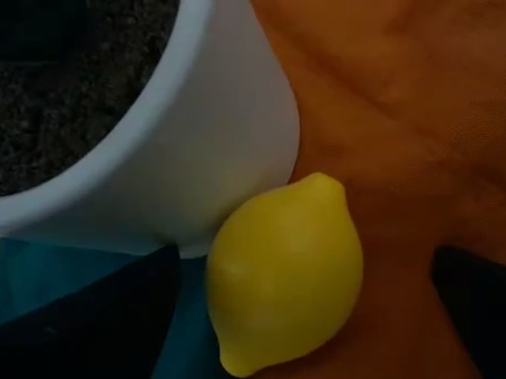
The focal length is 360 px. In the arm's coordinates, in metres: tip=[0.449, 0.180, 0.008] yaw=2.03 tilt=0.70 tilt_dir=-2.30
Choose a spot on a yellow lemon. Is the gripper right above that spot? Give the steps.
Yellow lemon: pixel (285, 273)
Spot straight below the gripper: (310, 267)
Offset right in the image ≈ -0.002 m
Offset up in the image ≈ -0.004 m
Image right, in the arm's axes = (cos(yaw), sin(yaw)) = (cos(2.03), sin(2.03)) = (-0.443, 0.896)
Image up, in the arm's axes = (-sin(yaw), cos(yaw)) = (-0.896, -0.443)
Move = offset right * image right + offset up * image up = -0.002 * (-0.443, 0.896) + (-0.004) * (-0.896, -0.443) = (0.004, 0.000) m
New position = tip + move = (0.449, 0.180) + (0.004, 0.000) = (0.453, 0.180) m
Length of the move = sqrt(0.004^2 + 0.000^2) = 0.004 m
Lined up (within 0.02 m)? 0.004 < 0.02, so yes
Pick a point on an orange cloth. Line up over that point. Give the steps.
Orange cloth: pixel (453, 112)
Spot straight below the gripper: (310, 267)
Offset right in the image ≈ 0.045 m
Offset up in the image ≈ 0.044 m
Image right, in the arm's axes = (cos(yaw), sin(yaw)) = (cos(2.03), sin(2.03)) = (-0.443, 0.896)
Image up, in the arm's axes = (-sin(yaw), cos(yaw)) = (-0.896, -0.443)
Move = offset right * image right + offset up * image up = 0.045 * (-0.443, 0.896) + 0.044 * (-0.896, -0.443) = (-0.059, 0.021) m
New position = tip + move = (0.449, 0.180) + (-0.059, 0.021) = (0.390, 0.201) m
Length of the move = sqrt((-0.059)^2 + 0.021^2) = 0.063 m
Lined up before moving (within 0.02 m)? 0.063 >= 0.02, so no
